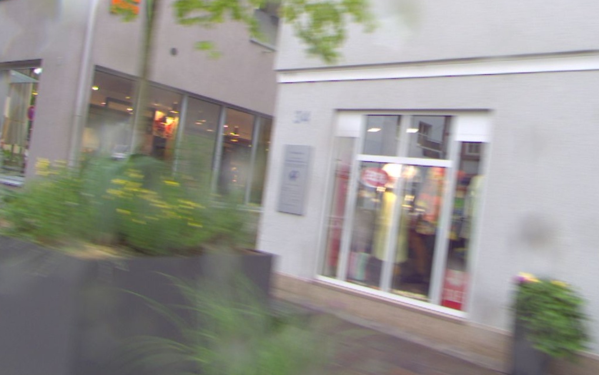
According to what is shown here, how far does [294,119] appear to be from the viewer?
8189 millimetres

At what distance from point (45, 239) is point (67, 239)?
0.44ft

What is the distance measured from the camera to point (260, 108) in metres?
14.7

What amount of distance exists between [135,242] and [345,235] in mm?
4677

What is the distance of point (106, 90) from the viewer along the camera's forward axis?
1779 cm

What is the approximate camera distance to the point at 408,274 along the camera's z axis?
33.2 ft

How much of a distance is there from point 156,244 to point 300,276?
4.33 m

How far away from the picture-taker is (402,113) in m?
6.87

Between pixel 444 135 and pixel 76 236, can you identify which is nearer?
pixel 76 236

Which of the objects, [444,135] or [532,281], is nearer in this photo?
[532,281]

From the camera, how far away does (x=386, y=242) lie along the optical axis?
7.29 m

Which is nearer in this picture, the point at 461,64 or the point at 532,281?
the point at 532,281

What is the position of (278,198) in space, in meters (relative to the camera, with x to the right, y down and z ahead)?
(-0.28, 0.15, 8.23)

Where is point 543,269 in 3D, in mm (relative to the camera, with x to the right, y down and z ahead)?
(2335, 754, 5306)

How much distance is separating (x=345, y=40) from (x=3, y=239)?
3067 millimetres

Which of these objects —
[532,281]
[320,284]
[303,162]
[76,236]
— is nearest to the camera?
[76,236]

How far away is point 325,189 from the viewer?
7622 mm

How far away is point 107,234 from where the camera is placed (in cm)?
361

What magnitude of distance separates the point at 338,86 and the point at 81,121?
6.01 m

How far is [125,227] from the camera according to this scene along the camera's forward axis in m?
3.49

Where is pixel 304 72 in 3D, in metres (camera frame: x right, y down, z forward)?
(0.09, -1.52, 8.11)

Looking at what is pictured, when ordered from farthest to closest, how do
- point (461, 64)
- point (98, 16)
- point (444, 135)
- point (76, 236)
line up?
point (98, 16) > point (444, 135) > point (461, 64) > point (76, 236)

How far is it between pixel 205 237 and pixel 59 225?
814 millimetres
